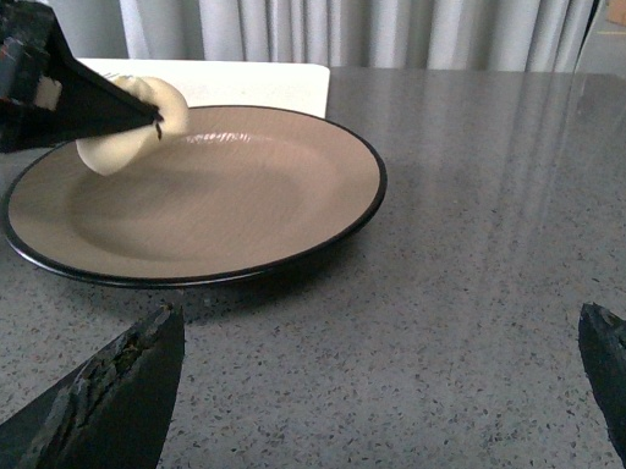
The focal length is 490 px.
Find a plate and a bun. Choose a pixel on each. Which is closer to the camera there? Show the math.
Plate: at (223, 209), depth ≈ 32.5 cm
Bun: at (139, 133), depth ≈ 28.4 cm
Depths: 28.4 < 32.5
Answer: bun
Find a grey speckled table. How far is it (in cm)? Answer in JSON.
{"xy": [527, 227], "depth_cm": 34.4}
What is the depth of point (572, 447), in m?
0.20
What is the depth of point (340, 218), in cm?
26.4
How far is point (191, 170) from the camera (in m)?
0.36
